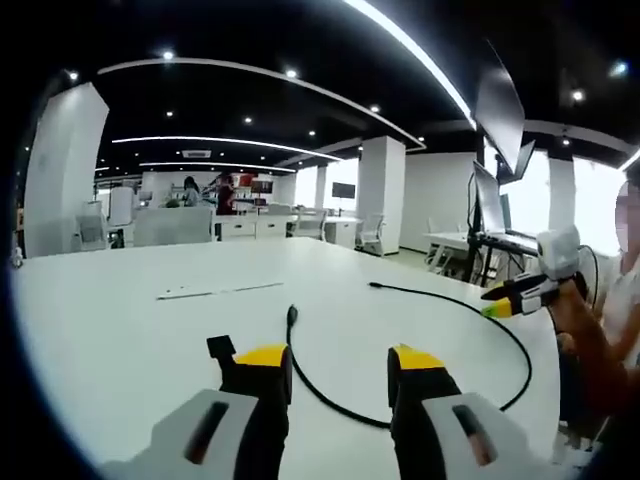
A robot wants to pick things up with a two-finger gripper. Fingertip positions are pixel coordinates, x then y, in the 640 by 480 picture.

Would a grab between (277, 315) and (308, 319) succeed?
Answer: Yes

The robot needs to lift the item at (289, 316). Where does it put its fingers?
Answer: [[281, 316], [304, 318]]

